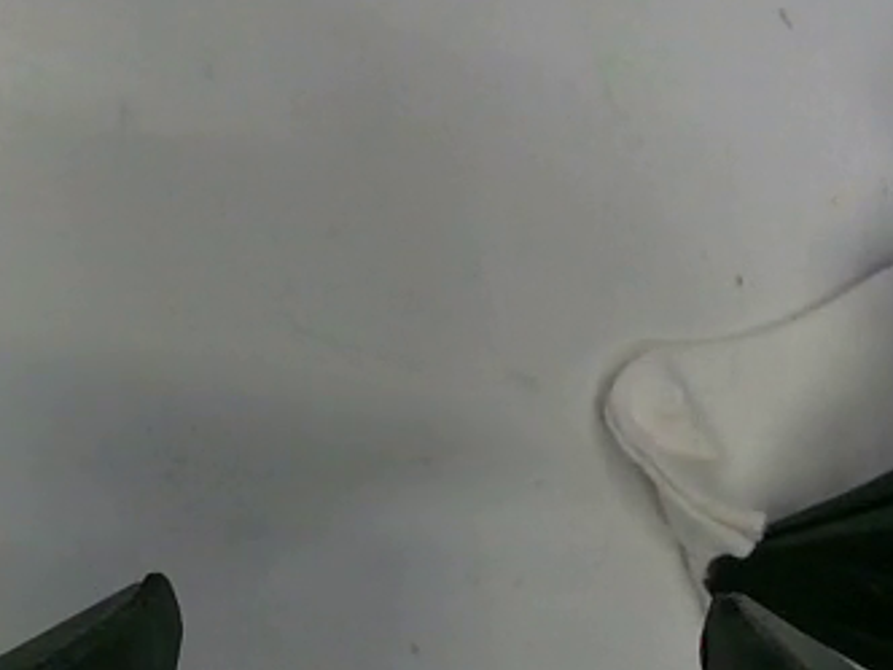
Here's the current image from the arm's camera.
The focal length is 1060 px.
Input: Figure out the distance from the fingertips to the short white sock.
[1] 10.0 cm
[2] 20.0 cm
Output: [2] 20.0 cm
